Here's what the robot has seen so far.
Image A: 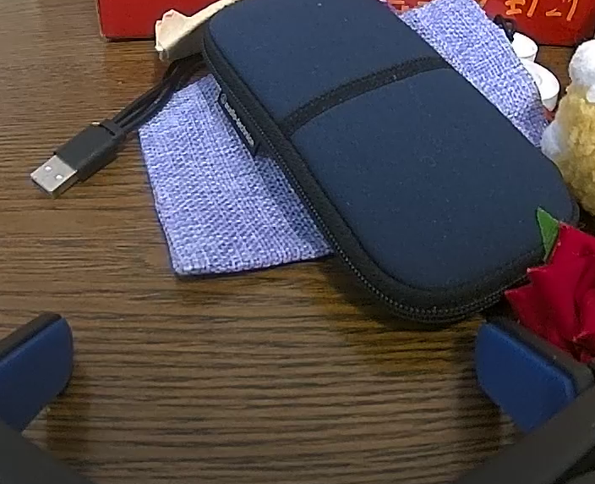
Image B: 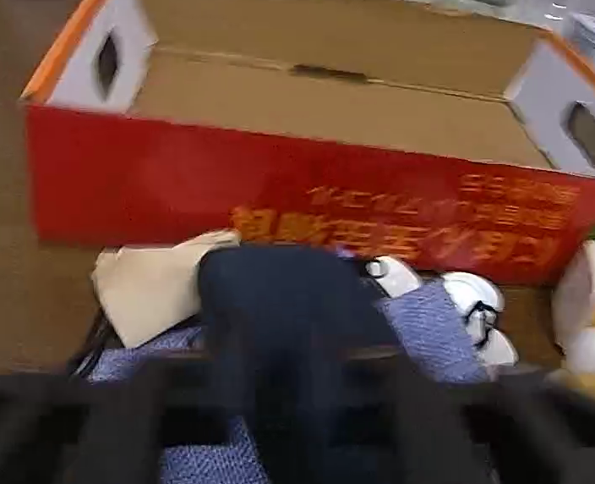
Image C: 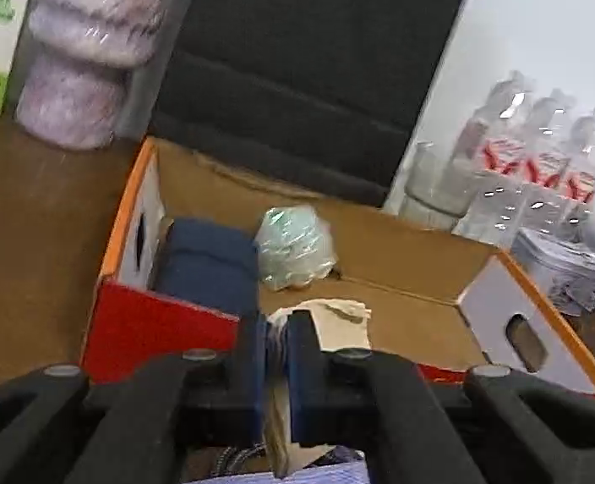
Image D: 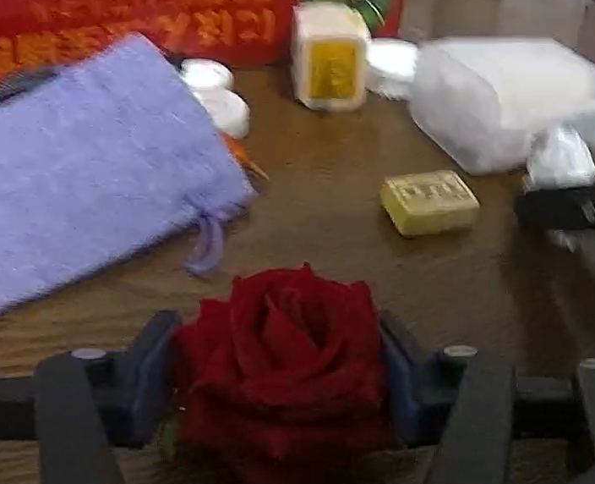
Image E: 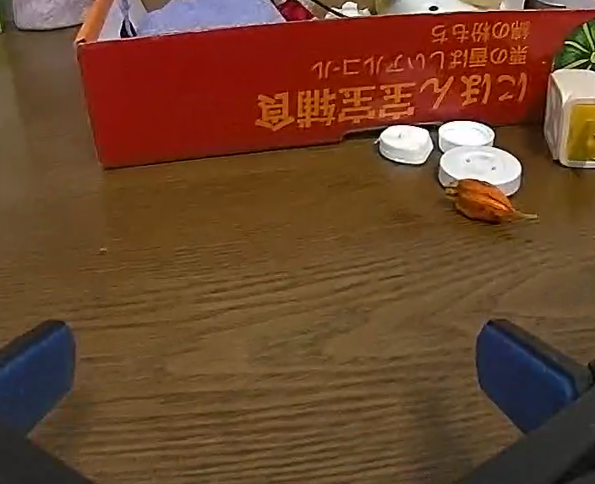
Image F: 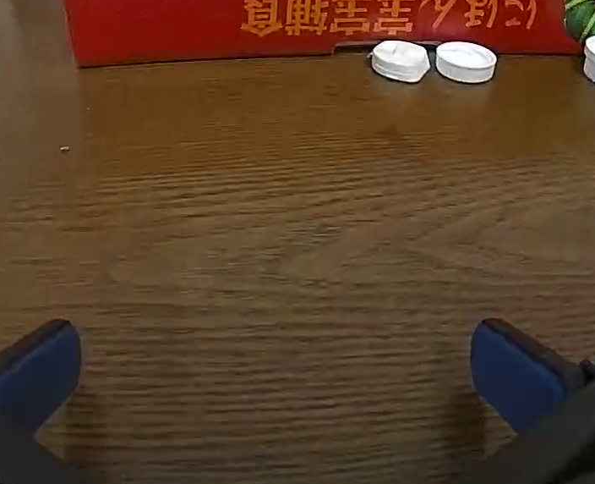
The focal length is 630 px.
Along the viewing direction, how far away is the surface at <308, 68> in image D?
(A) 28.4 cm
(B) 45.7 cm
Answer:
A
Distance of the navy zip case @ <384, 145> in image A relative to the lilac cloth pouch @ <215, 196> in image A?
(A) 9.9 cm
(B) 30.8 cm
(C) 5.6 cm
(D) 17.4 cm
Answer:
C
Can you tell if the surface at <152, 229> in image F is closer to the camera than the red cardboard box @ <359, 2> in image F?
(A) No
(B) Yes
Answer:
B
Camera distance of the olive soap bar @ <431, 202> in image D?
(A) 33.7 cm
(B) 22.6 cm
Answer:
B
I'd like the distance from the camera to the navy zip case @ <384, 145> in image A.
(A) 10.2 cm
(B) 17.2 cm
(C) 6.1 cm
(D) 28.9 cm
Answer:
B
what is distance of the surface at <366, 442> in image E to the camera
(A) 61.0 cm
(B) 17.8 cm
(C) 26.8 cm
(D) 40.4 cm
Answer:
B
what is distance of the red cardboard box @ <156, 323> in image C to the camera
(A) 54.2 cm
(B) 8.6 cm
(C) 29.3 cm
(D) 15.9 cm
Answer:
C
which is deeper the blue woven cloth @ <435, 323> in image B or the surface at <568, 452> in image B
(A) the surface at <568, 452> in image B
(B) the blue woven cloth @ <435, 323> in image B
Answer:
B
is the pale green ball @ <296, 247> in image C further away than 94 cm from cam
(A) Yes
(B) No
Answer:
B
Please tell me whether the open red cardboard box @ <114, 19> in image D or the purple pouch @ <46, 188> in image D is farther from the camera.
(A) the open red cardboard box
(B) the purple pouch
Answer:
A
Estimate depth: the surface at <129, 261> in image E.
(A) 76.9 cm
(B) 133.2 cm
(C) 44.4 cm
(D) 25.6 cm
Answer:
D
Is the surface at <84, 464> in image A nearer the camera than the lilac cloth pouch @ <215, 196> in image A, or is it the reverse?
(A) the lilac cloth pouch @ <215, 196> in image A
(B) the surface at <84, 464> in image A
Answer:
B
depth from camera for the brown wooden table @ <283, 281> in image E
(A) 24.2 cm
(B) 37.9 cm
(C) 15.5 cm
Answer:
A
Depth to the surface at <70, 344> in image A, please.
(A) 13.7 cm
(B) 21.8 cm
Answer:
A
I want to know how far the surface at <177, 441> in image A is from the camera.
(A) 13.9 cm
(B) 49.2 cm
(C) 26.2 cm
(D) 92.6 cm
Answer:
A
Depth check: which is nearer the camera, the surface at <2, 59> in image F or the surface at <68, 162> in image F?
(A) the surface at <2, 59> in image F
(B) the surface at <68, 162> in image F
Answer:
B
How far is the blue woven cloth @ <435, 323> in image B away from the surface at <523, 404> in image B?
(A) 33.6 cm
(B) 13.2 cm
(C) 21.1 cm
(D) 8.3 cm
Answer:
B
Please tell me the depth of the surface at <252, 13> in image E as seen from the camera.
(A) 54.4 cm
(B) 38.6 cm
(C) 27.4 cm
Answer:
B
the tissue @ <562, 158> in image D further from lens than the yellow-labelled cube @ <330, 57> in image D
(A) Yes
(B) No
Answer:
B
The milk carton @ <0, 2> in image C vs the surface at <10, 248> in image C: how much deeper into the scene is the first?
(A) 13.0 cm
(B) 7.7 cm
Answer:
A
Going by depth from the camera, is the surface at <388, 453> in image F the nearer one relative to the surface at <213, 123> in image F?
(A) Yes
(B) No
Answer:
A
